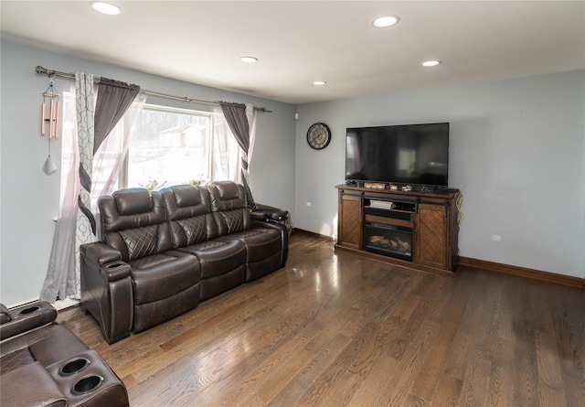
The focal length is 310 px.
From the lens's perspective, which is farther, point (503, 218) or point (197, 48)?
point (503, 218)

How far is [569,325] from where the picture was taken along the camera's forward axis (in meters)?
2.75

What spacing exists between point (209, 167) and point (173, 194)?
42.3 inches

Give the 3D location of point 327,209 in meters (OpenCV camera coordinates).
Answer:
(0.64, 0.12, 5.61)

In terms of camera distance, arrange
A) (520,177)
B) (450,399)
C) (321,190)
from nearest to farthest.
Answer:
(450,399) → (520,177) → (321,190)

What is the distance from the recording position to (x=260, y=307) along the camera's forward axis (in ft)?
10.1

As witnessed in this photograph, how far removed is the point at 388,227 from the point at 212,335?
114 inches

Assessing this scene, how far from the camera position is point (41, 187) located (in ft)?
9.62

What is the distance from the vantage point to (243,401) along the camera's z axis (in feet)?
6.20

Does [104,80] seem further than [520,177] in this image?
No

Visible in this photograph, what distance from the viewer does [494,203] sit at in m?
4.02

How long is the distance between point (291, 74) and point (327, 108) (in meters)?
1.96

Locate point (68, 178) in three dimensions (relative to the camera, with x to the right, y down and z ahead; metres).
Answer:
(-2.23, -0.25, 3.04)

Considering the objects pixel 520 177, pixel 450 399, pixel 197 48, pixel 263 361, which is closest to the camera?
pixel 450 399

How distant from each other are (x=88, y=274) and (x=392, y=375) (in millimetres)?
2700

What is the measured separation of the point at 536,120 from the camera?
3678 millimetres

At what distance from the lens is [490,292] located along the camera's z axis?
3436 mm

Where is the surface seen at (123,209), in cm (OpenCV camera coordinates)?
(-171, 7, 311)

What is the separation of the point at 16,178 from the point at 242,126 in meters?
2.76

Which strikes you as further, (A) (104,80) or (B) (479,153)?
(B) (479,153)

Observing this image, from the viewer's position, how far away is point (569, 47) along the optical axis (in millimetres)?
2680

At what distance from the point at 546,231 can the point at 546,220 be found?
0.13 metres

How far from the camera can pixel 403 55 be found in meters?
2.91
